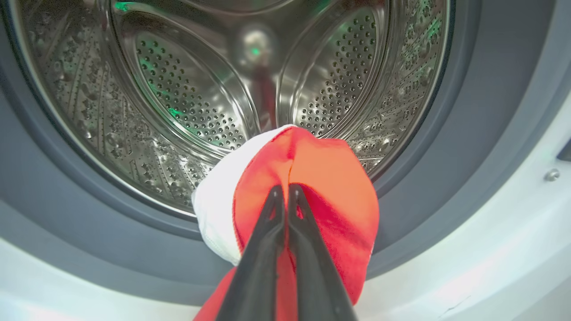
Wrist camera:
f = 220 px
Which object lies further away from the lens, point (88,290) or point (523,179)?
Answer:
point (88,290)
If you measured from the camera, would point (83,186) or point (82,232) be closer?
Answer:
point (82,232)
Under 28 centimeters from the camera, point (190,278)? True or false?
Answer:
True.
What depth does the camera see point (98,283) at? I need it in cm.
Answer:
15.1
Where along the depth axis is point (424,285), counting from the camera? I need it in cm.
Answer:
17.0
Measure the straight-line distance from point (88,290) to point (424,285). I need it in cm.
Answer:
26.0
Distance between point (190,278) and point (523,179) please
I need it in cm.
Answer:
23.7
